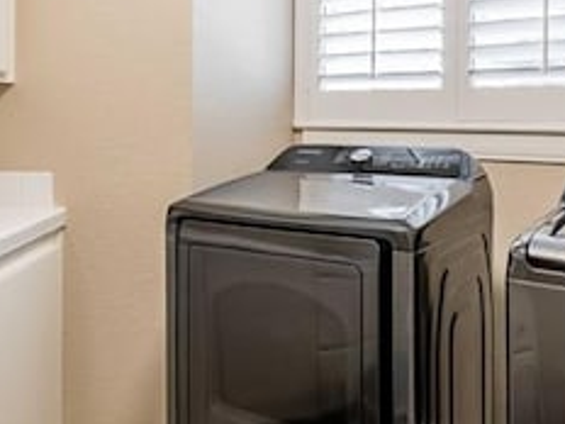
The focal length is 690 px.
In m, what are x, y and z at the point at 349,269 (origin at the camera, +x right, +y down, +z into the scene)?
(0.13, 0.12, 1.58)

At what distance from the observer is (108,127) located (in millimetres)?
2192

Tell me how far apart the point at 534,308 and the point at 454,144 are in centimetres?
115

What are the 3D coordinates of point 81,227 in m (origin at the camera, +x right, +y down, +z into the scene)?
(-0.67, 0.05, 2.24)

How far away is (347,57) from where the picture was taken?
8.76 feet

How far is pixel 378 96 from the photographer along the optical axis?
103 inches

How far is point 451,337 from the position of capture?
5.99ft

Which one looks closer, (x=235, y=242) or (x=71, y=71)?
(x=235, y=242)

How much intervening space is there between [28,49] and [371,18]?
126 centimetres

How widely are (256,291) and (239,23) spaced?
109 centimetres

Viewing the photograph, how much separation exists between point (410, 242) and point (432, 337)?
0.86 ft

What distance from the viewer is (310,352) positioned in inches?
66.0

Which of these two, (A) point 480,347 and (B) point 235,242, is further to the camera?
(A) point 480,347

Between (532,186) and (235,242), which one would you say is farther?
(532,186)

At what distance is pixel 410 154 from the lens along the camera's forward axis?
2.18m

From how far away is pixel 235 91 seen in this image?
7.91ft

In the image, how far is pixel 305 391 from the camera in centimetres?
170

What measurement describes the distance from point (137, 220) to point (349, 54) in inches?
41.5

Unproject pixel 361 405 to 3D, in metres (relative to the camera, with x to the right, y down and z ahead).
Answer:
(0.16, 0.41, 1.62)

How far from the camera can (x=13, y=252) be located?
5.94 ft

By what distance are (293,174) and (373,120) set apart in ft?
1.88
